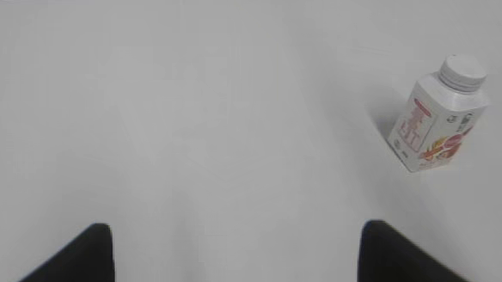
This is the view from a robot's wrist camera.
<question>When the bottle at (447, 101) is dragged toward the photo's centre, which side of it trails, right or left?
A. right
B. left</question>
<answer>A. right</answer>
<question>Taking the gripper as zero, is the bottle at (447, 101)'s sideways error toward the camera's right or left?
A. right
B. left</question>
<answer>A. right</answer>
